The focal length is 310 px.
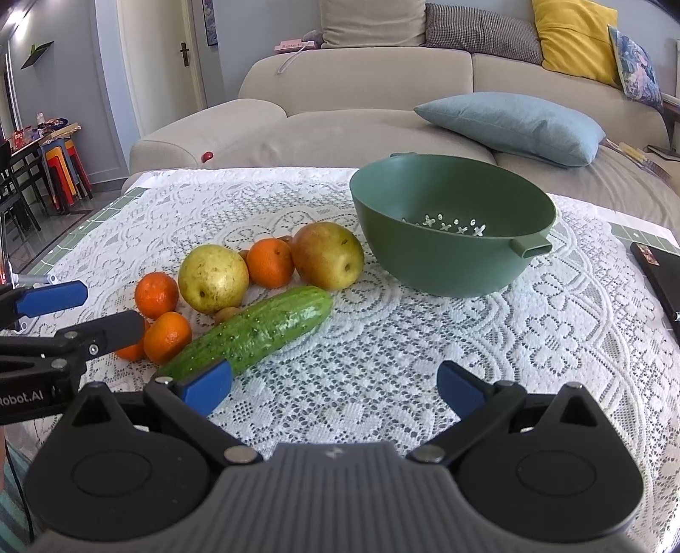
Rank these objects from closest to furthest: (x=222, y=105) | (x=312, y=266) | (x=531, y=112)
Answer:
(x=312, y=266)
(x=531, y=112)
(x=222, y=105)

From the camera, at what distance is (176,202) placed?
52.1 centimetres

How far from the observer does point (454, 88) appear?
3.175 feet

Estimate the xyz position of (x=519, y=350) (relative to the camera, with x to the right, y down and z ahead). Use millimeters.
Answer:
(149, 51, 224)

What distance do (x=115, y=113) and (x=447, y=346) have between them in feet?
8.340

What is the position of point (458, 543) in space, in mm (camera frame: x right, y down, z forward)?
(18, 37, 32)

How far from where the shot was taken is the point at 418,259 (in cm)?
23.4

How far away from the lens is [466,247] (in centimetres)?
20.9

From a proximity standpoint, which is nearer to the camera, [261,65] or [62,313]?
[62,313]

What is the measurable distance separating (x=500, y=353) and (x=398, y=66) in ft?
3.924

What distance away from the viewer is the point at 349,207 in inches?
16.85

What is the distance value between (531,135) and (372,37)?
872mm

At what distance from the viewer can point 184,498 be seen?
41 millimetres

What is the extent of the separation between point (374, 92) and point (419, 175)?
93.4cm

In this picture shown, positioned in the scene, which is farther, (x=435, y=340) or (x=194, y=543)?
(x=435, y=340)

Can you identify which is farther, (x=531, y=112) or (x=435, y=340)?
(x=531, y=112)

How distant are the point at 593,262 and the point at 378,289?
284 mm

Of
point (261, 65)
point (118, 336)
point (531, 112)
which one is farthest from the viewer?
point (261, 65)

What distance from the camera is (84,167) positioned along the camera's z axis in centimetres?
198.9

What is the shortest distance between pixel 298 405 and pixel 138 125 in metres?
2.608

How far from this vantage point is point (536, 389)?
0.194m

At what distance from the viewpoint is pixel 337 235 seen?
10.42 inches

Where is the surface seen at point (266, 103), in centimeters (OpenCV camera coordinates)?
(-28.5, -75.8, 114.1)
